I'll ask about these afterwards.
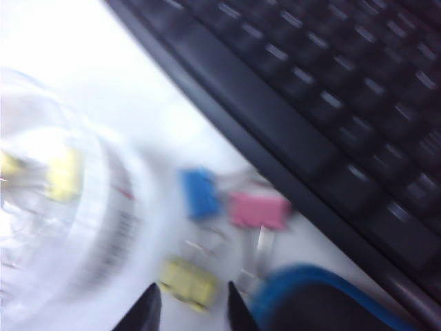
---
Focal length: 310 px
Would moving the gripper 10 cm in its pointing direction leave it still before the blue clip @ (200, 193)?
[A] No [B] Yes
A
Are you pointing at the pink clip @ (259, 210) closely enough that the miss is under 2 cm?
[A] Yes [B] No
B
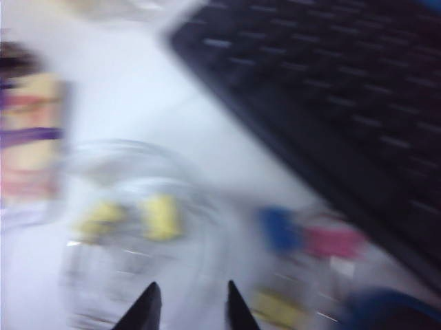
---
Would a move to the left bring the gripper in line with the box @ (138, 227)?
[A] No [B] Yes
B
